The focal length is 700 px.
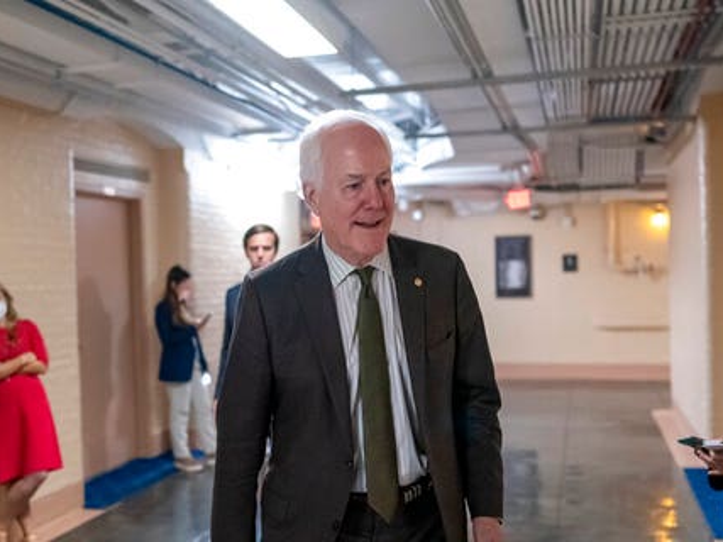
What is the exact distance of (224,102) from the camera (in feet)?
16.7

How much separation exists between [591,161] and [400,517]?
22.0 ft

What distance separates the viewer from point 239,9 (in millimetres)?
3275

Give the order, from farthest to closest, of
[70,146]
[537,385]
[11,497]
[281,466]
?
[537,385], [70,146], [11,497], [281,466]

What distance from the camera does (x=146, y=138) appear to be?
19.9 ft

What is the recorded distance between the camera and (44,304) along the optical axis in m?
4.82

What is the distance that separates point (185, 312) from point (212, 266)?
0.88 m

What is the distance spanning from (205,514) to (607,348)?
24.9 feet

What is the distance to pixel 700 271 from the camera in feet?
18.2

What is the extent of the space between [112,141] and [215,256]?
57.8 inches

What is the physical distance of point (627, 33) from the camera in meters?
3.82

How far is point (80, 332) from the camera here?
18.3ft

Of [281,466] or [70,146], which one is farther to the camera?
[70,146]

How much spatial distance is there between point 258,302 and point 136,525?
3521mm

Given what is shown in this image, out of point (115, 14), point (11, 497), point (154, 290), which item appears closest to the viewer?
point (115, 14)

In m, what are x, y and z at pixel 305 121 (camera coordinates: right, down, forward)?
(-0.45, -1.22, 5.79)

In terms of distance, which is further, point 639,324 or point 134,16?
point 639,324

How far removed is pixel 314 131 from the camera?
1.67 m

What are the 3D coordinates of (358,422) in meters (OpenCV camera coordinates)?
(-0.01, 0.34, 1.60)

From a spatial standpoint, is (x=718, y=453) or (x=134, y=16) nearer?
(x=718, y=453)

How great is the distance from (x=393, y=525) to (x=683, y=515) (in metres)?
3.51

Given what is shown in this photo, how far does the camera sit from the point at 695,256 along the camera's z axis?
5861mm

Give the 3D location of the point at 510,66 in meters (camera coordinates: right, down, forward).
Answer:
(0.98, -1.34, 4.52)
